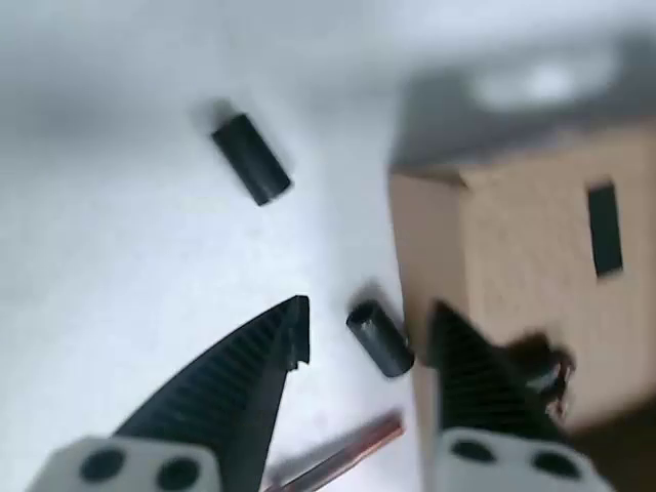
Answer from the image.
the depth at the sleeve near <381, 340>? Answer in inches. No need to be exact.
Looks like 8 in.
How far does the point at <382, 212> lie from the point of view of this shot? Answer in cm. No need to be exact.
The point at <382, 212> sits about 21 cm away.
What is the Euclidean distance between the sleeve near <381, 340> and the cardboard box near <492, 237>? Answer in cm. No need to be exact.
Around 8 cm.
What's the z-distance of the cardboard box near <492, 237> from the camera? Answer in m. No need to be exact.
I'd estimate 0.22 m.
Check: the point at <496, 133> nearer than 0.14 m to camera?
No.
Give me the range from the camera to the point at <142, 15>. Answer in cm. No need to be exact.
Maybe 17 cm.
